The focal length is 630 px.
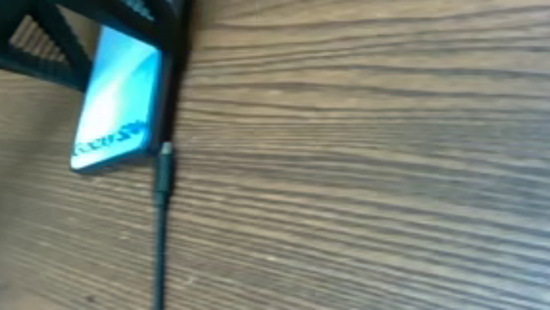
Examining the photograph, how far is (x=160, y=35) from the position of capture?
0.312 meters

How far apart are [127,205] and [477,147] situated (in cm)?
17.5

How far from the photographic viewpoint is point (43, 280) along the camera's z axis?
0.338m

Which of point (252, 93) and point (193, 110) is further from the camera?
point (193, 110)

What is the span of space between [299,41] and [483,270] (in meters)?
0.131

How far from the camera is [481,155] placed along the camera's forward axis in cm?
22.3

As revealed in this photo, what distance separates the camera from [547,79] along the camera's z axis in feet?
0.722

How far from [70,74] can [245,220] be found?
15.3cm

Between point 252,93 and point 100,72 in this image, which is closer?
point 252,93

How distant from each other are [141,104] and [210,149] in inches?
1.78

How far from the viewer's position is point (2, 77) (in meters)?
0.460

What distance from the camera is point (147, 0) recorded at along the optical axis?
307 millimetres

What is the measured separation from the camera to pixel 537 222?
0.677 ft

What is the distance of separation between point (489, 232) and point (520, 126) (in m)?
0.037

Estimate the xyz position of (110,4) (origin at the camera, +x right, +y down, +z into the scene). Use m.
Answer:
(-0.078, -0.071, 0.285)

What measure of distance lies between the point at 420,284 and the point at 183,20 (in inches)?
7.95

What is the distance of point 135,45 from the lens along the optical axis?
0.336 m

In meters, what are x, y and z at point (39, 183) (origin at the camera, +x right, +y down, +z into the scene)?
(-0.147, 0.018, 0.375)

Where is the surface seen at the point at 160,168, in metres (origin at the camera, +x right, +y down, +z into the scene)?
(-0.057, 0.007, 0.303)

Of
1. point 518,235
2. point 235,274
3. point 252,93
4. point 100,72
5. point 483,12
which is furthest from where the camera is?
point 100,72

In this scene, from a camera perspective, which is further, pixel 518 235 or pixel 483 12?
pixel 483 12

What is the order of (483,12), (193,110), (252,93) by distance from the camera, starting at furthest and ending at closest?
(193,110) → (252,93) → (483,12)

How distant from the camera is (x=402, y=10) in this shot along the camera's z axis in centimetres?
26.4
